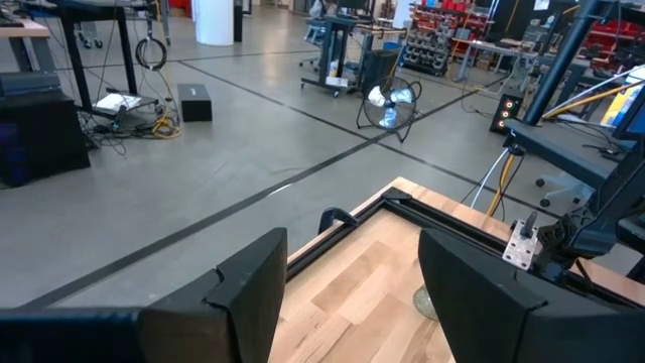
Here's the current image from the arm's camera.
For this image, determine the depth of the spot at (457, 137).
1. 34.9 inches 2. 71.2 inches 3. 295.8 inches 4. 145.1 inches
4
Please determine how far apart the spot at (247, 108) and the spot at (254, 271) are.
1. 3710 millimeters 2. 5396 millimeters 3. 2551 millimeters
1
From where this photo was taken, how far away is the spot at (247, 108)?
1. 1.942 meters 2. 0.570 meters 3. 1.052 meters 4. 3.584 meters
4
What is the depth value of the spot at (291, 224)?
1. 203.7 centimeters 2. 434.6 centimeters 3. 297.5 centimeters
1
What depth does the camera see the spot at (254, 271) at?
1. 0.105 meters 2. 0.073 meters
2
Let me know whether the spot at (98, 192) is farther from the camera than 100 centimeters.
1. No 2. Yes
2
